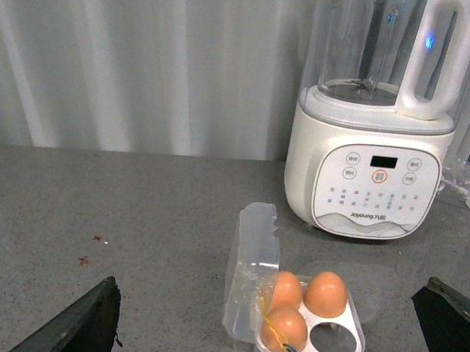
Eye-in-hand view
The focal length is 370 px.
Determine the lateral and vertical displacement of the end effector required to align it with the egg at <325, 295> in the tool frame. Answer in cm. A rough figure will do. right by 8 centimeters, then down by 17 centimeters
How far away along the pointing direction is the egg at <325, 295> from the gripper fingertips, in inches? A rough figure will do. 7 inches
